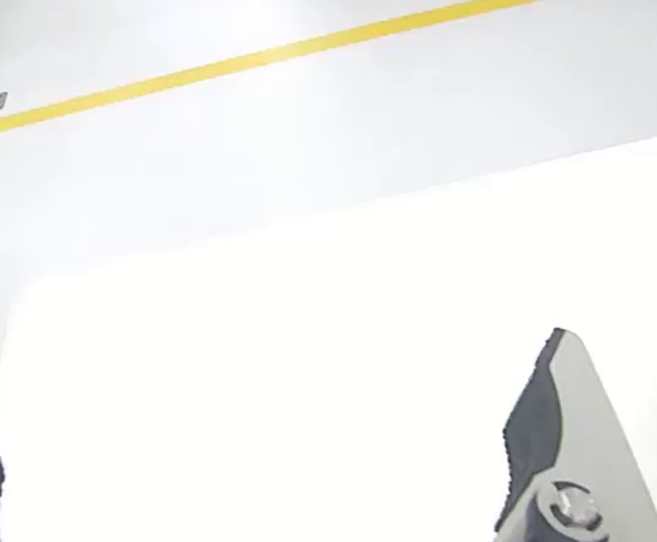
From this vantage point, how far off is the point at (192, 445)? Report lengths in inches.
13.8 in
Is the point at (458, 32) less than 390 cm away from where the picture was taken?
yes
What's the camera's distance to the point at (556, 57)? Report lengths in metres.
1.688 m
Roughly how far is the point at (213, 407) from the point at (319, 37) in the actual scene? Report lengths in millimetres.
1792 mm
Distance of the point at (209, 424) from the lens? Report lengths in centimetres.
35.9 cm
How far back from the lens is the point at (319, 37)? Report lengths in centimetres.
195.8 cm
